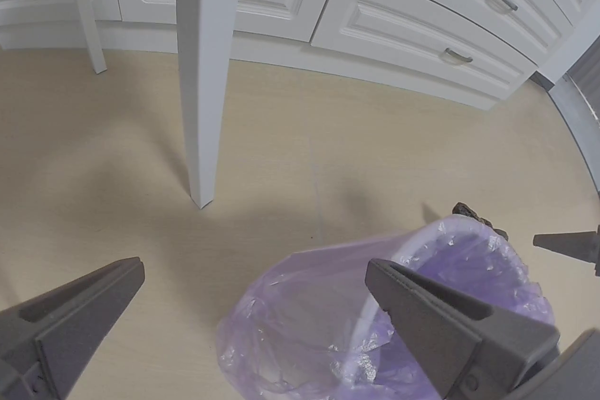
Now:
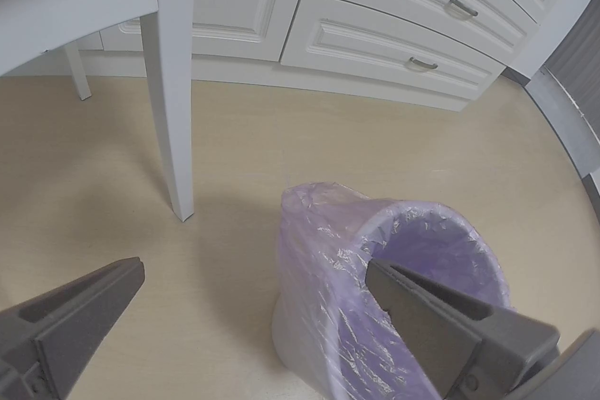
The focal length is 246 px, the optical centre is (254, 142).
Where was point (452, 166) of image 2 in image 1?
[479, 167]
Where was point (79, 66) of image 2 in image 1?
[95, 38]
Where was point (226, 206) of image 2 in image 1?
[248, 194]
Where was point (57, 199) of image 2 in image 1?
[65, 178]
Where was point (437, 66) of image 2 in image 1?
[472, 59]
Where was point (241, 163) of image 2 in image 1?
[265, 148]
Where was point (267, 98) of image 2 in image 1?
[294, 80]
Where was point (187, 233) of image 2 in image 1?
[205, 222]
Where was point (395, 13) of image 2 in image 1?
out of view
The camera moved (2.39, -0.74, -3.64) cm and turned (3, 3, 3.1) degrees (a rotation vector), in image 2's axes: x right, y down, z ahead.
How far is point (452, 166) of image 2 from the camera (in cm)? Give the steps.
Match in image 1: (479, 167)
Lens distortion: too large to triangulate
Depth by eye ≈ 60.6 cm
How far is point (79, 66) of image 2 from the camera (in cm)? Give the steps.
Match in image 1: (95, 38)
Lens distortion: too large to triangulate
Depth by eye ≈ 43.5 cm
